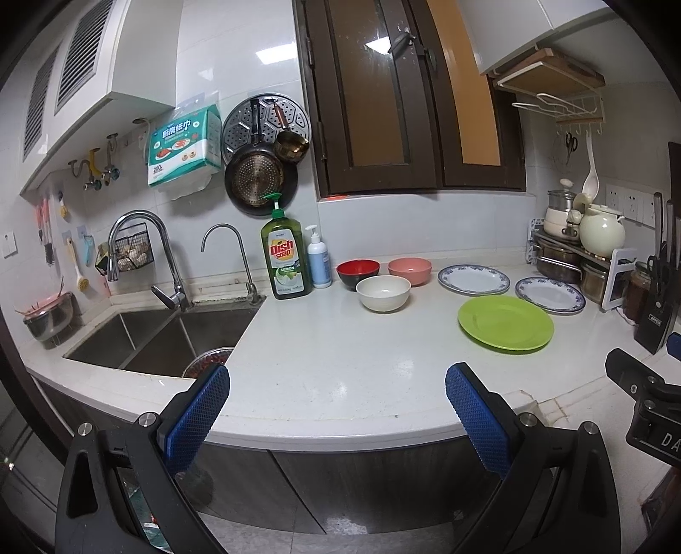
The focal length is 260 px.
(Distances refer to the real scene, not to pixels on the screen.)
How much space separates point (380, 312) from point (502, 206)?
1.833ft

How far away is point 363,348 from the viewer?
47.9 centimetres

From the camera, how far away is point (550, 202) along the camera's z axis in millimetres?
595

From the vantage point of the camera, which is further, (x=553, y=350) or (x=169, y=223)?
(x=169, y=223)

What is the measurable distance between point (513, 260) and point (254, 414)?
35.23 inches

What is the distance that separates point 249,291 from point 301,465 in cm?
52.1

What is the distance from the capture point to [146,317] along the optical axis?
0.850 m

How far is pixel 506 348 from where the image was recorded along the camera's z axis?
1.246ft

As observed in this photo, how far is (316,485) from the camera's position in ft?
1.274

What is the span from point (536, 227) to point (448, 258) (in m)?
0.357

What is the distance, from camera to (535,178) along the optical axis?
660 mm

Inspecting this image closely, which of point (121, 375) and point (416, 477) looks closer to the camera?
point (416, 477)

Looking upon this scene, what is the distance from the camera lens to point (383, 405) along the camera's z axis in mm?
344

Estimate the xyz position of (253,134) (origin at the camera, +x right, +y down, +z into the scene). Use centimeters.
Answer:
(-24.3, -45.1, 63.6)

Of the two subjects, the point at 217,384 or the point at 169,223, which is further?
the point at 169,223

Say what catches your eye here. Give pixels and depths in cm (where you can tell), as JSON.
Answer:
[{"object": "white counter", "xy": [324, 354], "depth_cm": 47.8}, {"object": "white bowl", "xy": [383, 293]}, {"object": "pump bottle", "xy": [319, 258], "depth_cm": 73.3}, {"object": "pink bowl", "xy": [410, 271]}, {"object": "double sink", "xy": [158, 337], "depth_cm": 65.7}, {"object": "red-and-black bowl", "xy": [358, 273]}]

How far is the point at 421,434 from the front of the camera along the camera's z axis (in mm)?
298

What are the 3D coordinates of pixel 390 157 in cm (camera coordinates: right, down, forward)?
(16.3, -40.6, 72.1)
